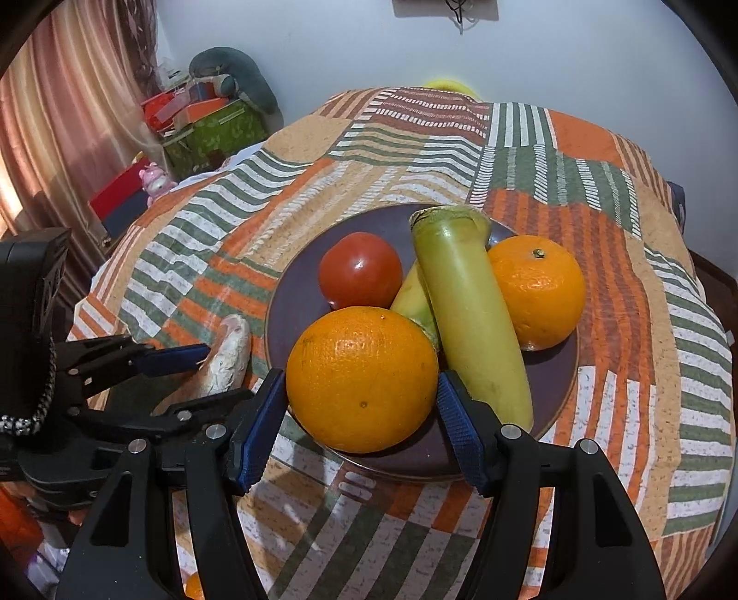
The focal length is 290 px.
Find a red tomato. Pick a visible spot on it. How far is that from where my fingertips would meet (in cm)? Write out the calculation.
Where the fingertips would meet: at (363, 384), depth ≈ 12.9 cm
Red tomato: at (361, 269), depth ≈ 15.0 cm
Forward = object depth - fingertip depth = 15.0 - 12.9 = 2.1 cm
Right of the fingertips ≈ -0.1 cm
Down from the fingertips ≈ -5.6 cm
Straight-line distance = √(forward² + right² + down²) = √(2.1² + (-0.1)² + (-5.6)²) = 6.0 cm
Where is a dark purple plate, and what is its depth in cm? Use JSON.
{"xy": [295, 295], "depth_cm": 18.2}
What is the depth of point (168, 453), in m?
0.063
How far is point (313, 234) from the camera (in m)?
0.238
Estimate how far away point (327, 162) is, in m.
0.325
